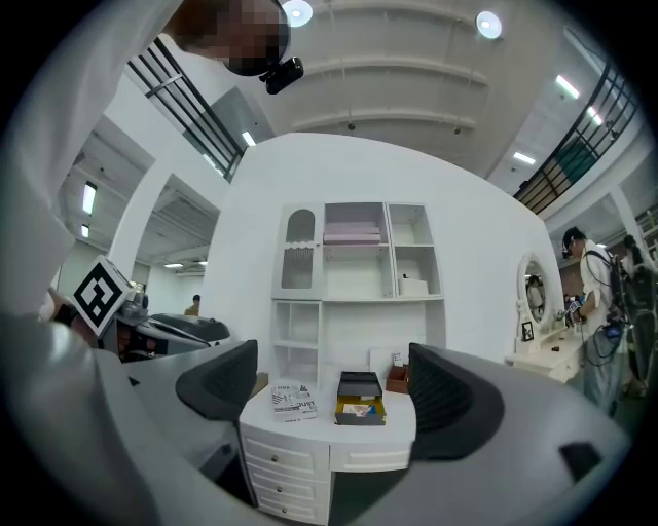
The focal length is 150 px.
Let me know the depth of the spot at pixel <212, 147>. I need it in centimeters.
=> 154.9cm, roughly.
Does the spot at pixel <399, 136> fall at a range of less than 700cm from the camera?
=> Yes
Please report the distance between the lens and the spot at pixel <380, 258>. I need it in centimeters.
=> Its depth is about 107.2cm.
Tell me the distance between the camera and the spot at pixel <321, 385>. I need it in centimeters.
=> 73.4cm, roughly.
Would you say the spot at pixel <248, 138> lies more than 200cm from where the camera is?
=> Yes
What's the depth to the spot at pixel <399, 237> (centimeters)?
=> Maybe 116.0cm.
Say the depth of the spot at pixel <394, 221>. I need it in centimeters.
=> 114.6cm or so.
